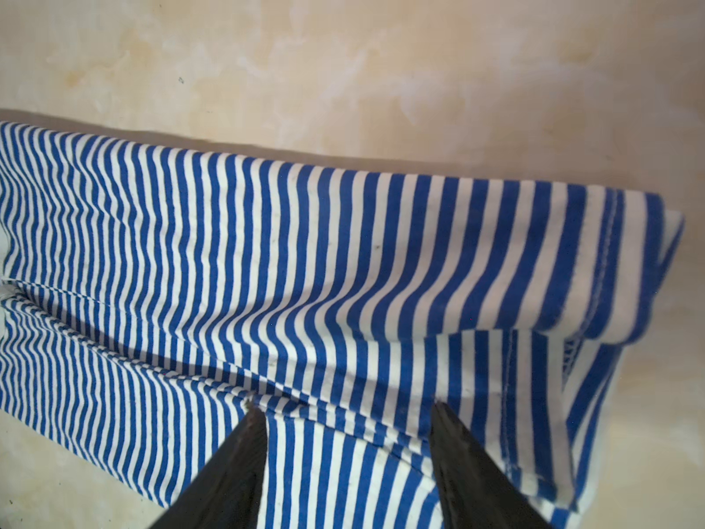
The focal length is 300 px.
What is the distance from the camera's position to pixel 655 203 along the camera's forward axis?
0.086 metres

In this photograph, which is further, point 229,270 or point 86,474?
point 86,474

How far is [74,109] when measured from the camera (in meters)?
0.170

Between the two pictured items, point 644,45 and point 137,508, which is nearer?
point 644,45

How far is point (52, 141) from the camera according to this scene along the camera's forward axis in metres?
0.167

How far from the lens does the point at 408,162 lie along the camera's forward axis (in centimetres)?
11.4

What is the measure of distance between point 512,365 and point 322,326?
72 mm

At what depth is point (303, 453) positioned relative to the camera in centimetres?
14.5

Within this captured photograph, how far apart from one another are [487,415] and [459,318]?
0.123 feet

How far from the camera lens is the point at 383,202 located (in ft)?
0.372

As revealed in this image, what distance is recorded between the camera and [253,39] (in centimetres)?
12.7

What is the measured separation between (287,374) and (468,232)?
0.319 feet

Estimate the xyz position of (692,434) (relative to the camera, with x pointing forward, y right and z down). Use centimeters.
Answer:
(10.0, 11.0, 5.1)

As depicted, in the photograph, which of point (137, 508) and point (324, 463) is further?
point (137, 508)

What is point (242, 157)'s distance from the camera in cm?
13.2

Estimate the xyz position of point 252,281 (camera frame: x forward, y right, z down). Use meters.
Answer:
(0.142, -0.048, 0.007)

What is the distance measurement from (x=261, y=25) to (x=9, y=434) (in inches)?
14.83

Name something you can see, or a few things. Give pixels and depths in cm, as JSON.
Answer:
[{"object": "doubled hem", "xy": [622, 256], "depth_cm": 8.8}]
